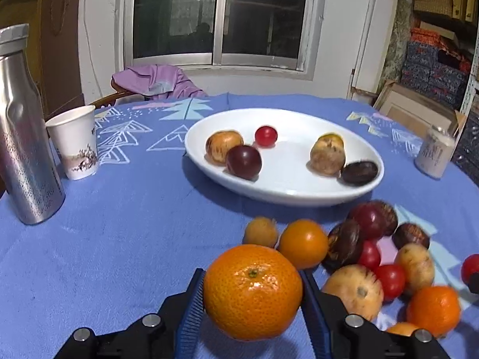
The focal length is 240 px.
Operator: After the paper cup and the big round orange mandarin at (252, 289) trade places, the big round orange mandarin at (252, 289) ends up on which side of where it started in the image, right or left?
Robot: left
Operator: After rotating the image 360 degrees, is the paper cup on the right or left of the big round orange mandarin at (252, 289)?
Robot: left
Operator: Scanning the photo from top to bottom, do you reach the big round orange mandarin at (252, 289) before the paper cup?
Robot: no
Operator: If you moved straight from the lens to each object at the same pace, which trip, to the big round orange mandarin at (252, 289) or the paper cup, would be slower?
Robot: the paper cup
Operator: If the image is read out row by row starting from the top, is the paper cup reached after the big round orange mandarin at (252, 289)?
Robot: no
